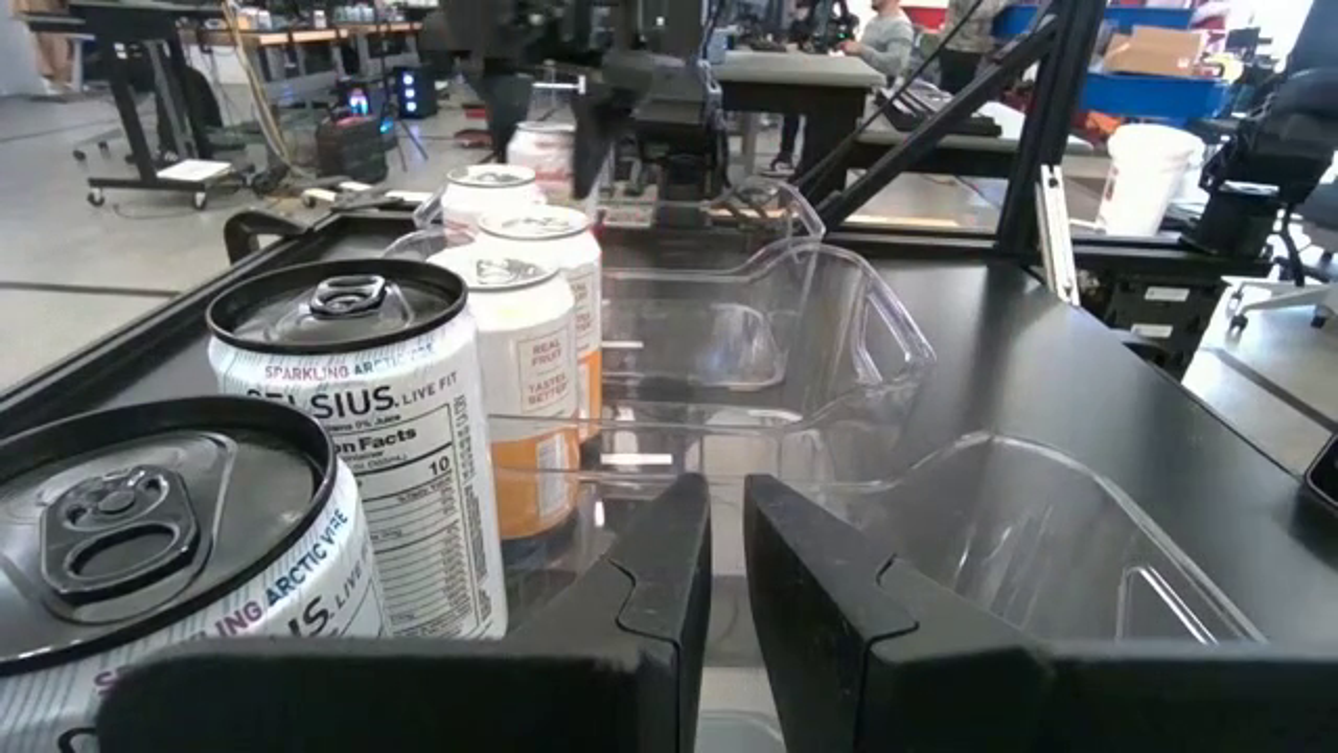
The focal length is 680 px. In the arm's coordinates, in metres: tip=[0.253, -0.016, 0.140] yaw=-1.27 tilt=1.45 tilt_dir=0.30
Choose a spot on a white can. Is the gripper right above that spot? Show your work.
White can: pixel (387, 452)
Where the gripper would land: below the image
Error right in the image ~ -0.073 m
Error up in the image ~ 0.035 m
Image right, in the arm's axes = (cos(yaw), sin(yaw)) = (cos(-1.27), sin(-1.27)) = (0.296, -0.955)
Image up, in the arm's axes = (-sin(yaw), cos(yaw)) = (0.955, 0.296)
Move = error right * image right + error up * image up = -0.073 * (0.296, -0.955) + 0.035 * (0.955, 0.296) = (0.012, 0.080) m
Goal = tip + move = (0.253, -0.016) + (0.012, 0.080) = (0.265, 0.064) m
Distance to move = sqrt(0.012**2 + 0.080**2) = 0.081 m
Lined up (within 0.02 m)? 0.081 >= 0.02, so no
